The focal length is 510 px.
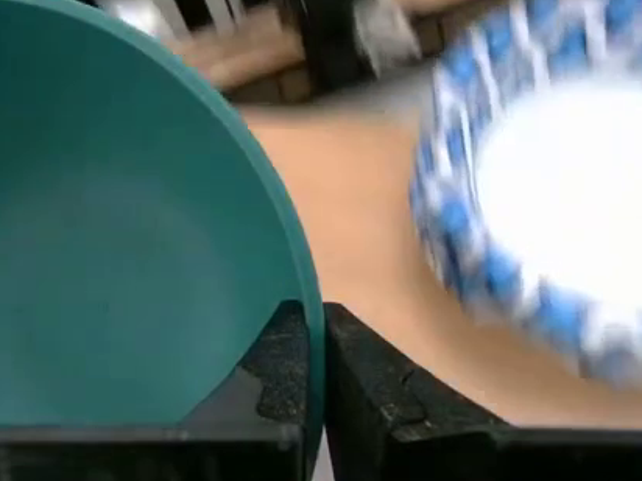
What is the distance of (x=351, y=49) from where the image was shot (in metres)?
0.490

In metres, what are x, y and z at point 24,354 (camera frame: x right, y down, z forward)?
(-0.084, 0.033, 0.134)

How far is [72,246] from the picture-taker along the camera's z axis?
13.2 centimetres

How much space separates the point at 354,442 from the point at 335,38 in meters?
0.461

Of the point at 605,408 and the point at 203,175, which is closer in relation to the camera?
the point at 203,175

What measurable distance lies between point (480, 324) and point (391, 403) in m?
0.211

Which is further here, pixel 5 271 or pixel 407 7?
pixel 407 7

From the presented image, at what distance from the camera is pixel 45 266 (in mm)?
133

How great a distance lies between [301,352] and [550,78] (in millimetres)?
237

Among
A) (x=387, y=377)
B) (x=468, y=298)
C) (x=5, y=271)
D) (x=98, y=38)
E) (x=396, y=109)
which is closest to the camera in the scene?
(x=387, y=377)

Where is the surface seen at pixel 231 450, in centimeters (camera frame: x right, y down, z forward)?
(-0.6, 1.5, 3.4)

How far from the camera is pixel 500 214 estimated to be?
9.62 inches

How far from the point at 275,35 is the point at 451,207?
425mm

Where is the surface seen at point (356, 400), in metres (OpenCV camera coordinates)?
(0.005, 0.023, 0.072)

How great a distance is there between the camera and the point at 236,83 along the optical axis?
542 millimetres

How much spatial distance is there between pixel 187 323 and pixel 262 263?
0.030 metres

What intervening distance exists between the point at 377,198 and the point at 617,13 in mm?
146

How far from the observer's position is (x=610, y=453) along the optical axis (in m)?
0.036

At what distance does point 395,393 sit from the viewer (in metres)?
0.067

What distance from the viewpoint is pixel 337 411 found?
8.3 centimetres

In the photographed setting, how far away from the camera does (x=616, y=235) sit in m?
0.240

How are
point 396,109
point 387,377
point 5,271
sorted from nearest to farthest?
point 387,377, point 5,271, point 396,109

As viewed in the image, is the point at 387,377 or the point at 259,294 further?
the point at 259,294
